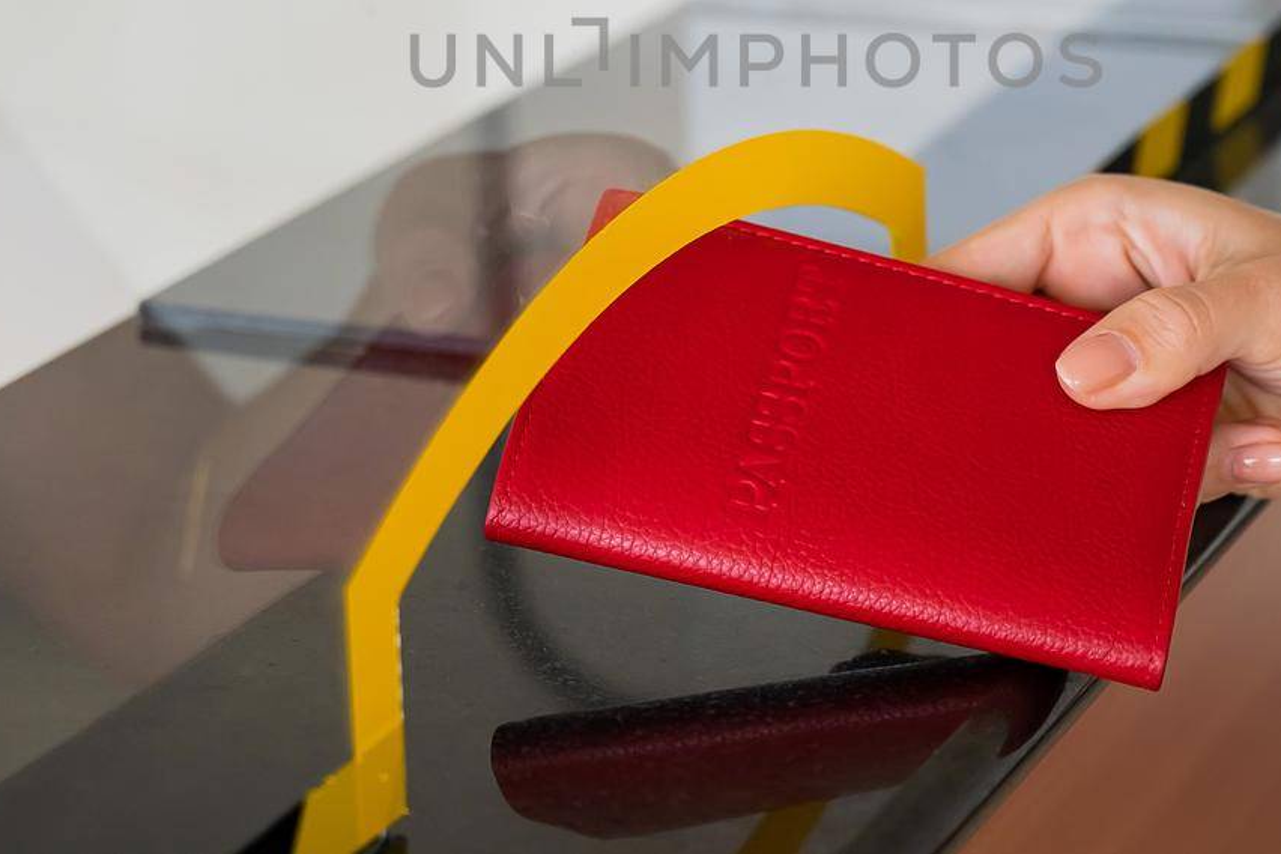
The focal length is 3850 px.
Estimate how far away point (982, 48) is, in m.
1.007
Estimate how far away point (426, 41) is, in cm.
82.1
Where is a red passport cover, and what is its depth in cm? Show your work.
Location: (859, 456)
Endpoints: (534, 391), (1191, 528)
Size in the image = √((1191 − 534)² + (528 − 391)²) = 671 px
Actual size ≈ 12.9 cm
Depth = focal length × actual size ÷ size in the image = 3850 × 12.9 ÷ 671 = 74.0 cm
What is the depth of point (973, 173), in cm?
92.5
